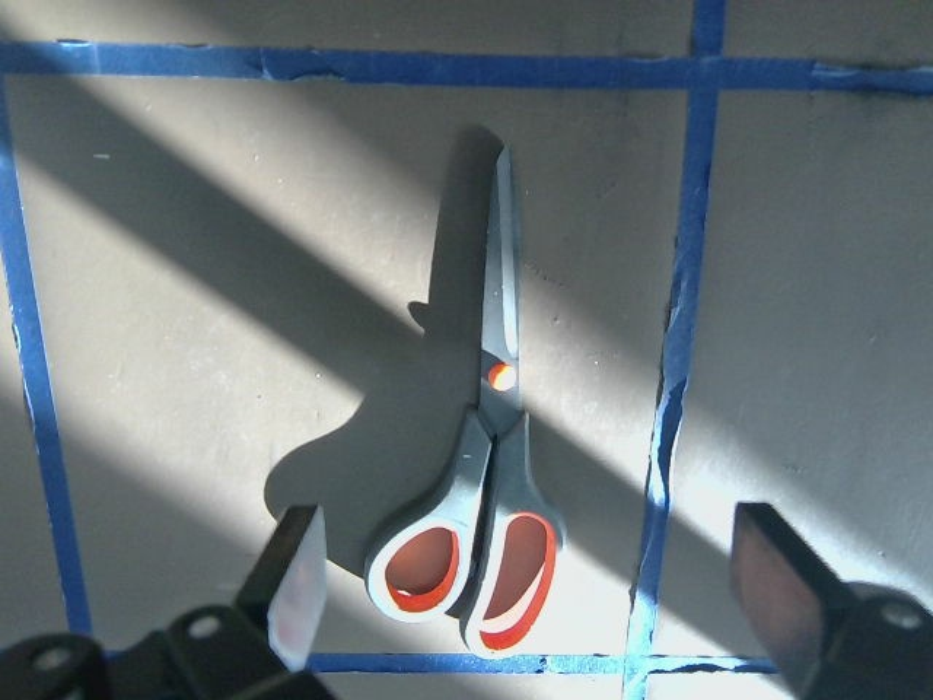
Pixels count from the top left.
Prompt: If the jaws kept going straight ahead, would they pass within 30 mm of the scissors?
Response: No

Prompt: how much further forward from the gripper tips to the scissors
Answer in millimetres.
Response: Around 95 mm

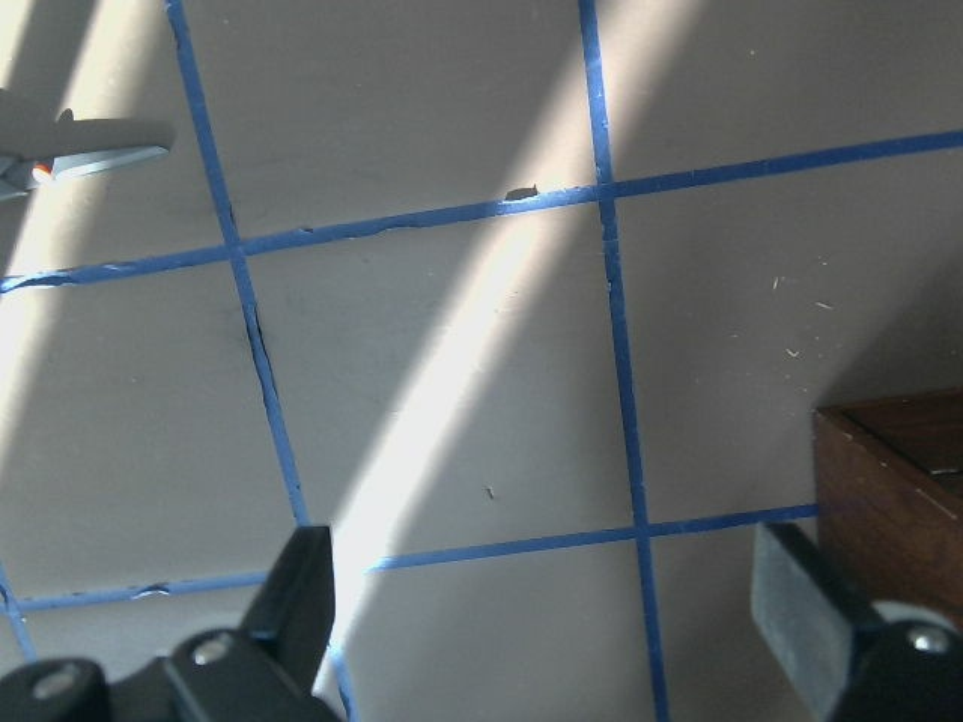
Prompt: how much further forward from the gripper tips to the scissors
Answer in millimetres.
Response: Around 293 mm

